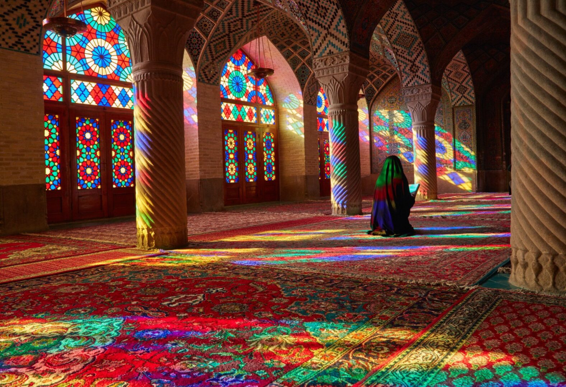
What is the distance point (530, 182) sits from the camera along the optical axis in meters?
3.02

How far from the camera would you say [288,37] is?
552 inches

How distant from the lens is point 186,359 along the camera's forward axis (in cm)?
207

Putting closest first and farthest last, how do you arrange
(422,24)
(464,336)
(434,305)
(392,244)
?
(464,336) → (434,305) → (392,244) → (422,24)

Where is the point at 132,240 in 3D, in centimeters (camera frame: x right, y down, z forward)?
(-219, 69, 643)

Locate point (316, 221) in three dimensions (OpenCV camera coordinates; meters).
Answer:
(0.62, 0.54, 8.33)

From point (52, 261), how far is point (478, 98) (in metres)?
16.2

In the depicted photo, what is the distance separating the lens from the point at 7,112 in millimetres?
7863

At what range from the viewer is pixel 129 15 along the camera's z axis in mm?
5473

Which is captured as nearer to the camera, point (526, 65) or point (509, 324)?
point (509, 324)

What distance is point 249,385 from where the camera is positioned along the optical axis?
70.4 inches

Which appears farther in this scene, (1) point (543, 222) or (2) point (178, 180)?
(2) point (178, 180)

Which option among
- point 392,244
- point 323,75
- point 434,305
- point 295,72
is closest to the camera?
point 434,305

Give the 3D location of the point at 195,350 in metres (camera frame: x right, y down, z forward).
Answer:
(-0.43, 0.78, 2.18)

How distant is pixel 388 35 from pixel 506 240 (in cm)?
934

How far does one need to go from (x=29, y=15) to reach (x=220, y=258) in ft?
22.2

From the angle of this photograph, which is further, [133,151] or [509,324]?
[133,151]

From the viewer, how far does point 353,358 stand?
2035mm

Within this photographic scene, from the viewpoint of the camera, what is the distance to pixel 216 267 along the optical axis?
425 centimetres

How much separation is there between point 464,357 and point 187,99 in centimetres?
1108

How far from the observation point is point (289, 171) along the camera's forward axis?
15.5 meters

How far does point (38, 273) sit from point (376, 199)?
13.7 feet

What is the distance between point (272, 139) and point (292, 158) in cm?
95
